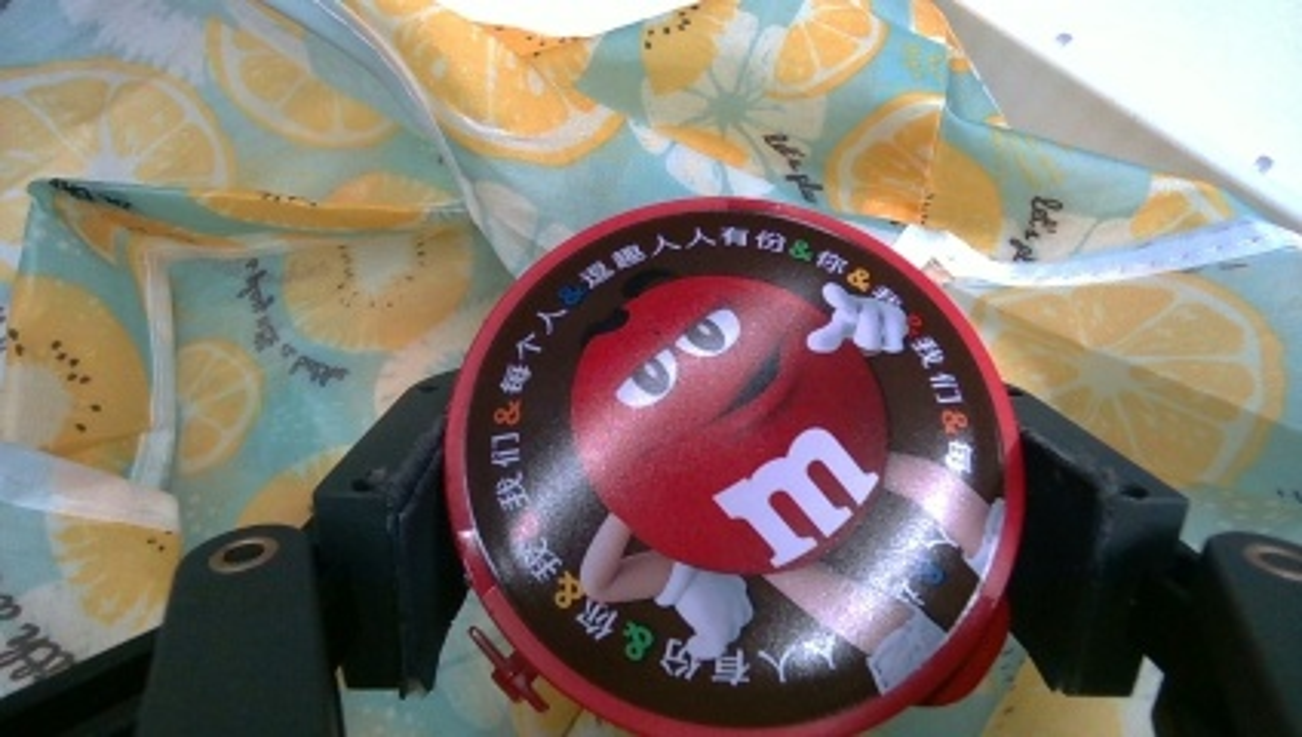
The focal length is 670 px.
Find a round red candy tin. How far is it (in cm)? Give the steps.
Pixel: (735, 465)
Endpoints: (446, 466), (1017, 466)
Span in the image = 1017 − 446 = 571 px
Real span ≈ 5.9 cm
Depth = focal length × real span ÷ span in the image = 670 × 5.9 ÷ 571 = 6.9 cm
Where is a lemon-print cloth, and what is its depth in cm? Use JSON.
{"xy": [296, 167], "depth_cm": 16.5}
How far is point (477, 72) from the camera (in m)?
0.10
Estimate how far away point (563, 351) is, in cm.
7.4
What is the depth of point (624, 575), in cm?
6.4
